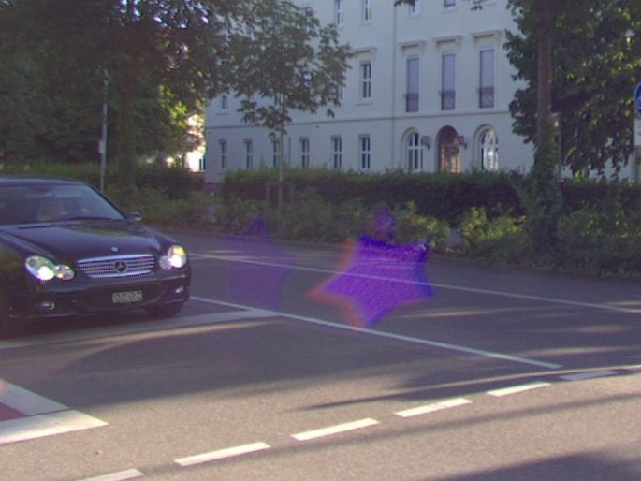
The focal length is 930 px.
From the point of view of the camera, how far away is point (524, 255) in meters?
16.1

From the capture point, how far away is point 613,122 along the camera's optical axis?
25.3m

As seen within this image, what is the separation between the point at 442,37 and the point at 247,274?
35.4m

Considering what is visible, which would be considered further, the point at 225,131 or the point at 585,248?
the point at 225,131

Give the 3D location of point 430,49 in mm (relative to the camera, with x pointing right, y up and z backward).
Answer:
(5749, 9695, -48228)

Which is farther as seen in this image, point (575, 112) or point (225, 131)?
point (225, 131)

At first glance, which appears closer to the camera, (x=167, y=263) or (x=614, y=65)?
(x=167, y=263)

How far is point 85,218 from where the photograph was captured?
1004cm

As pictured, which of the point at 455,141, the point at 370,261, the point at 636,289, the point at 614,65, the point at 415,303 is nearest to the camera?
the point at 415,303

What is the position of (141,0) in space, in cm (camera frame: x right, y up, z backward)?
(-472, 637, -2642)

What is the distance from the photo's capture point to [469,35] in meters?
45.6

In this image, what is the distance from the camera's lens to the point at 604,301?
37.0 ft

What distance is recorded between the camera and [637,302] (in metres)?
11.2

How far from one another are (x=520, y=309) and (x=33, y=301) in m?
4.94

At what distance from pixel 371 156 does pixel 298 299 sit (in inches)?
1636

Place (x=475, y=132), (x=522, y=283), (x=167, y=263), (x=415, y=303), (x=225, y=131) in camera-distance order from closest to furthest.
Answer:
1. (x=167, y=263)
2. (x=415, y=303)
3. (x=522, y=283)
4. (x=475, y=132)
5. (x=225, y=131)

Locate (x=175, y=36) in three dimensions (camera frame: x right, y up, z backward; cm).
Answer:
(-405, 569, -2780)

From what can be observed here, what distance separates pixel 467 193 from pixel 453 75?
22.4 meters

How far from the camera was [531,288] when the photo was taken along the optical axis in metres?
12.7

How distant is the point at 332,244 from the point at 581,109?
307 inches

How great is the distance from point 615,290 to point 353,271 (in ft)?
14.8

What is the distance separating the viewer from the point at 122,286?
29.5 feet

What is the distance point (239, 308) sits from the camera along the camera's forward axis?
33.8 feet
